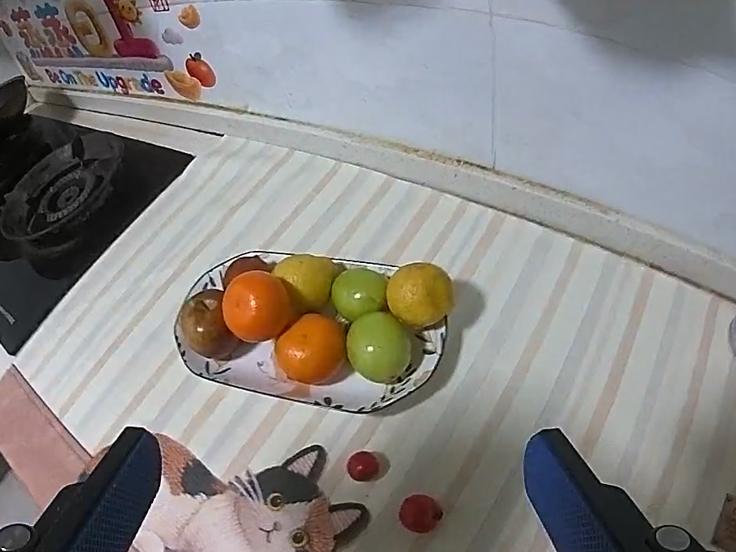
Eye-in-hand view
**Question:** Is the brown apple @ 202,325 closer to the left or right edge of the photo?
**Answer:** left

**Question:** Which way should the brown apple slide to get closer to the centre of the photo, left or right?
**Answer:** right

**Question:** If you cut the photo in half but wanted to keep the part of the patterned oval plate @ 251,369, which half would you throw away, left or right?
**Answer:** right

